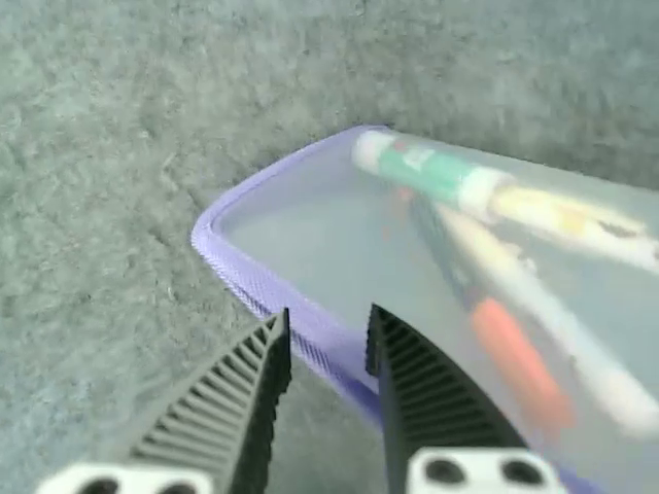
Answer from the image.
the spot at pixel x=523, y=31 vs the spot at pixel x=497, y=440 farther:
The spot at pixel x=523, y=31.
the spot at pixel x=233, y=142 distance from viewpoint:
25 cm.
the spot at pixel x=347, y=459 depth:
24 cm.
measured depth of the spot at pixel x=104, y=382:
23 cm.
closer: the spot at pixel x=58, y=282 or the spot at pixel x=438, y=371:
The spot at pixel x=438, y=371.
